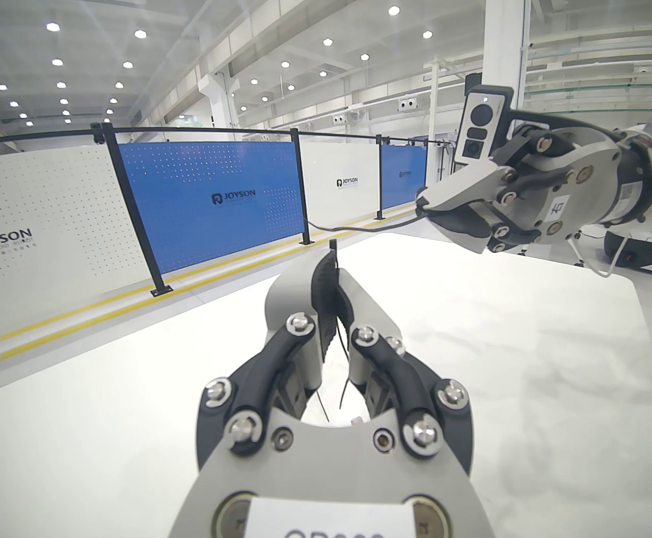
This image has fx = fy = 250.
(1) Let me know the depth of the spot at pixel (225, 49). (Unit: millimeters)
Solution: The camera is 3976 millimeters from the spot at pixel (225, 49).
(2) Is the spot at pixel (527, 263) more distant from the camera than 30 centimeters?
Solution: yes
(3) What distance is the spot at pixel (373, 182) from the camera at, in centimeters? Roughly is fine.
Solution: Roughly 338 centimeters.
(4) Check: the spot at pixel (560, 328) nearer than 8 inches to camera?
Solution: no
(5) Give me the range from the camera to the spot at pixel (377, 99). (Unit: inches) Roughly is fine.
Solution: About 203 inches.
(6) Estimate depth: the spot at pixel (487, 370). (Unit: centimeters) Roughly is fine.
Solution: Its depth is about 27 centimeters.
